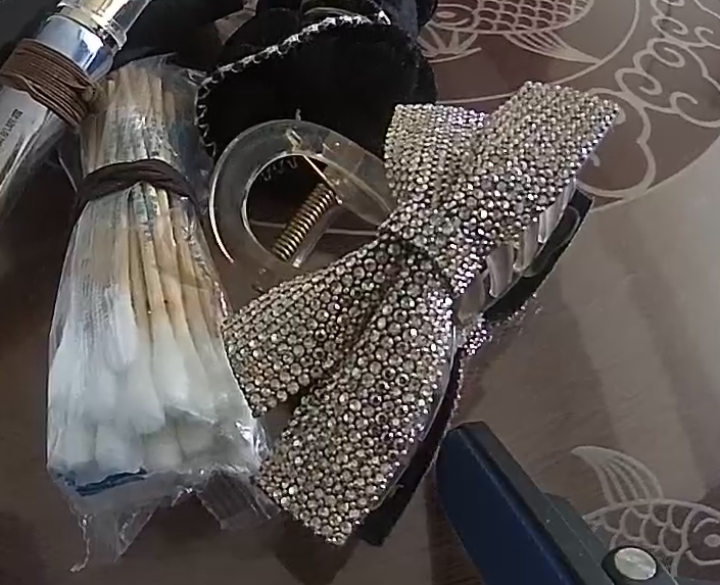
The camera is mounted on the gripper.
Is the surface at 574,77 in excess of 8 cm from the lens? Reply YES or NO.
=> YES
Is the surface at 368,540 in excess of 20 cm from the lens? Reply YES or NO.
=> NO
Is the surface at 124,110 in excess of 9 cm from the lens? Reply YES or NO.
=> YES
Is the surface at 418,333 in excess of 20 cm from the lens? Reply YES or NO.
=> NO
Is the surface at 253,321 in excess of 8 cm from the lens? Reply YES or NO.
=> YES
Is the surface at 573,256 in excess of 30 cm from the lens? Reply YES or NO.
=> NO
